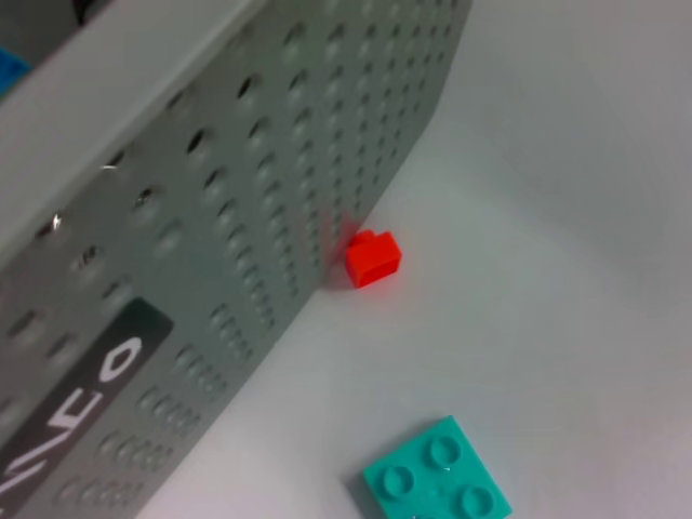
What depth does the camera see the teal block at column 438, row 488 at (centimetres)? 18.4cm.
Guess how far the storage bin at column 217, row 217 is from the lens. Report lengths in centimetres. 10.4cm.
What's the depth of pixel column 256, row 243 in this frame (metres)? 0.128m.
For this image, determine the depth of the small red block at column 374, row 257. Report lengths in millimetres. 200mm.
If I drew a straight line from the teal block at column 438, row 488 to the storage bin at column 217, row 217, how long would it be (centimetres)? 11.6cm.
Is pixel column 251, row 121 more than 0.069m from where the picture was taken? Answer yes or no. Yes.
